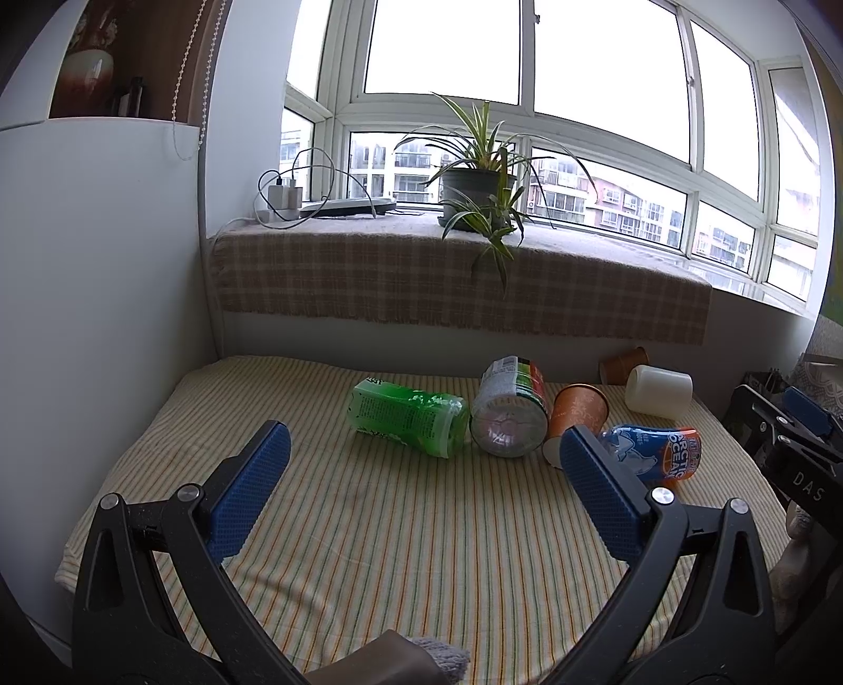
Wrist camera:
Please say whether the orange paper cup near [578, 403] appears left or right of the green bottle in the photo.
Right
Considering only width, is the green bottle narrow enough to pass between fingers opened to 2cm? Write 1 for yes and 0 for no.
0
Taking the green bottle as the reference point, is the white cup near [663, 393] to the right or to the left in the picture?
Right
